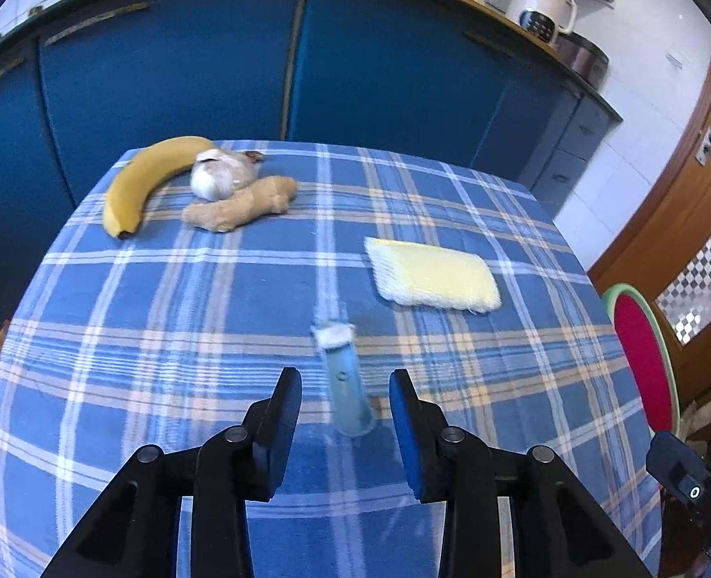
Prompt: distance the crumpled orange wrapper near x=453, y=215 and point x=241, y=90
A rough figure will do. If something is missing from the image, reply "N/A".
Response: N/A

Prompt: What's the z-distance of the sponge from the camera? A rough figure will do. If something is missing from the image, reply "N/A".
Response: 19 cm

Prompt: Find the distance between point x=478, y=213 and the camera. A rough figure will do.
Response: 29 cm

